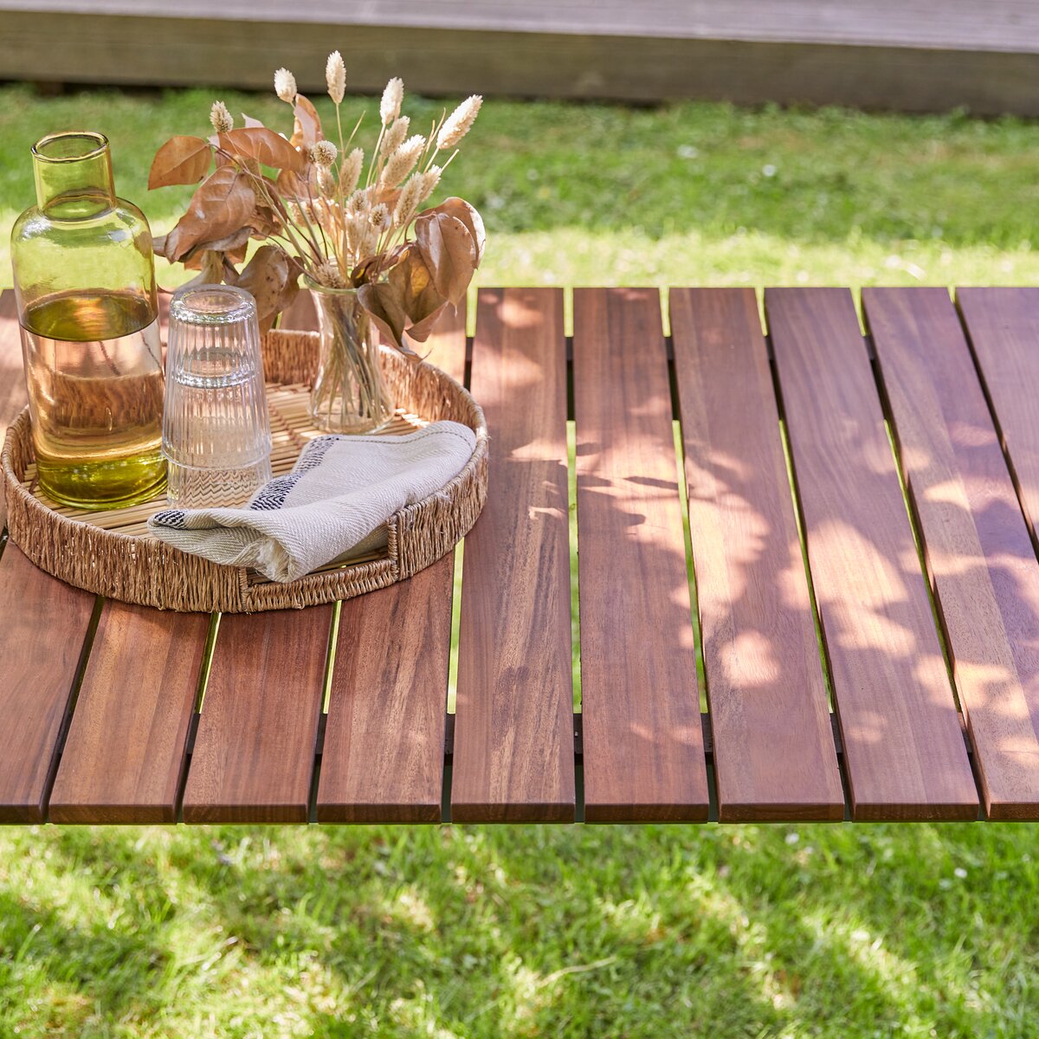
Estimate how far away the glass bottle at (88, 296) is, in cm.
256.2
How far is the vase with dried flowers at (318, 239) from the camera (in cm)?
258.8
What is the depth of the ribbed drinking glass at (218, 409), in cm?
255.8
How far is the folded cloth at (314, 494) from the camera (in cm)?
253.0
